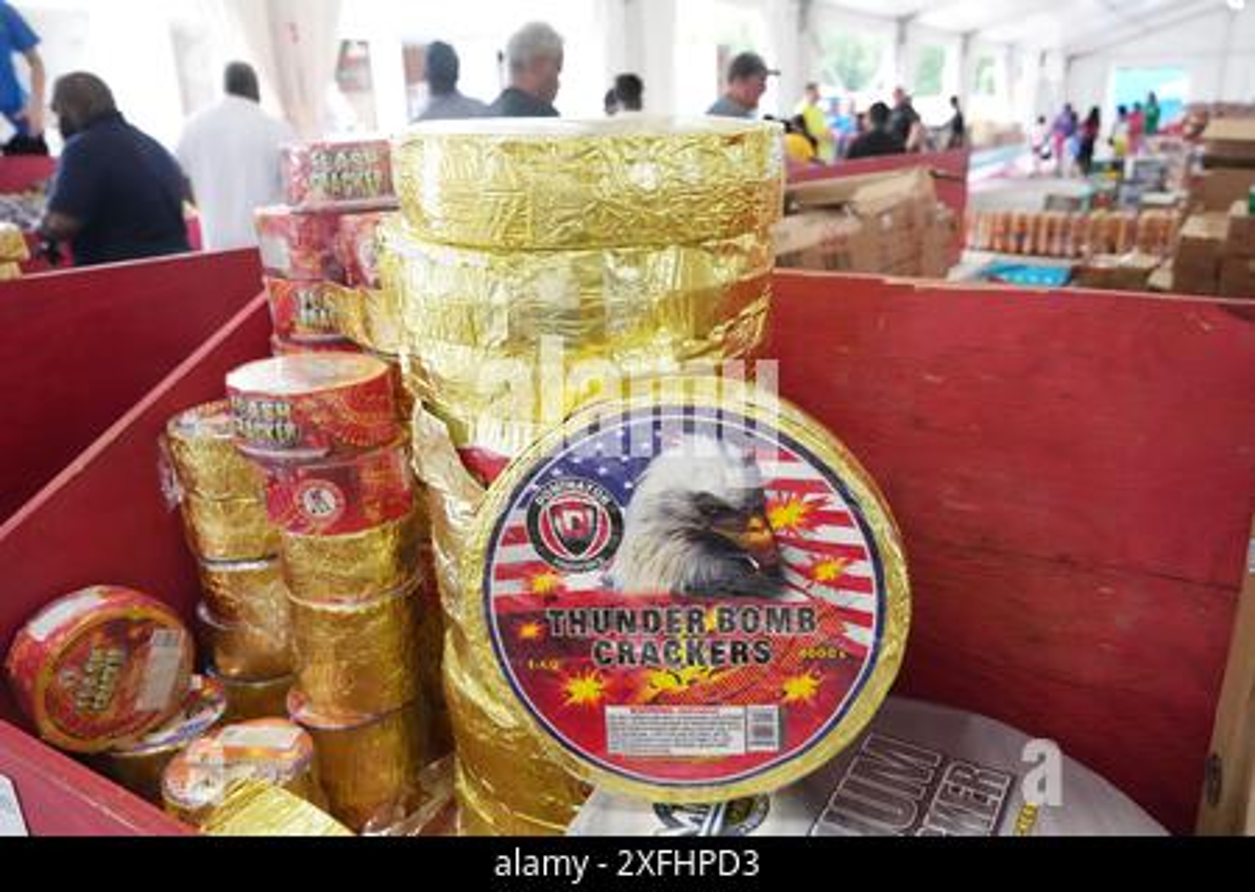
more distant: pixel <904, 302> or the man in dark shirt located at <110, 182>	the man in dark shirt located at <110, 182>
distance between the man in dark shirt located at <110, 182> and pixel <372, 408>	305 cm
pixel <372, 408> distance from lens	242 cm
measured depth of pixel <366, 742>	256 cm
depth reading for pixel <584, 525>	189 cm
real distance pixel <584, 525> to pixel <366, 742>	96 cm
